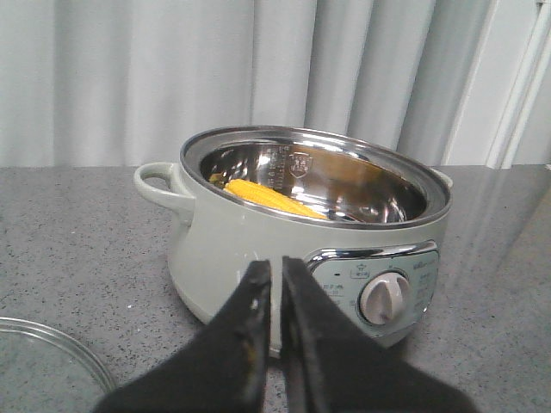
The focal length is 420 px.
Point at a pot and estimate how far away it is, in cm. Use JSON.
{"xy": [372, 254], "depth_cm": 29.0}
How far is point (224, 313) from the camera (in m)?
0.08
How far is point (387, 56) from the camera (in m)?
0.76
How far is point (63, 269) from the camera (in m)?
0.42
